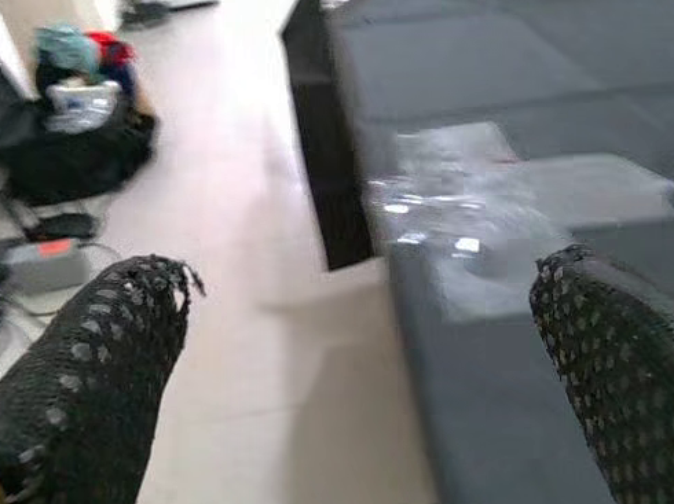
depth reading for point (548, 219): 10.5 inches
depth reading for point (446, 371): 7.9 inches
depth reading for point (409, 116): 14.6 inches
